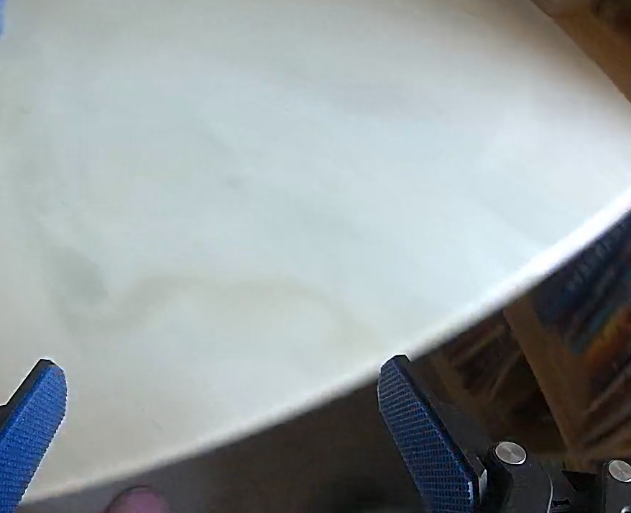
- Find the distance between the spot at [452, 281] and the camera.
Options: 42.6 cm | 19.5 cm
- 19.5 cm
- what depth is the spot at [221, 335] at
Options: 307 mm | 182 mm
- 182 mm
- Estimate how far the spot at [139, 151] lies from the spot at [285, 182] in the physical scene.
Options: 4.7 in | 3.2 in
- 3.2 in
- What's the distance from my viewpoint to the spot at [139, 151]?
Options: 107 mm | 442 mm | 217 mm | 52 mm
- 217 mm
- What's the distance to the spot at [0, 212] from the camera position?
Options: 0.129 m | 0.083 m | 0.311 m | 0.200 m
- 0.200 m
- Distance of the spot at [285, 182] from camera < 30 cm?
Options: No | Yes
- Yes
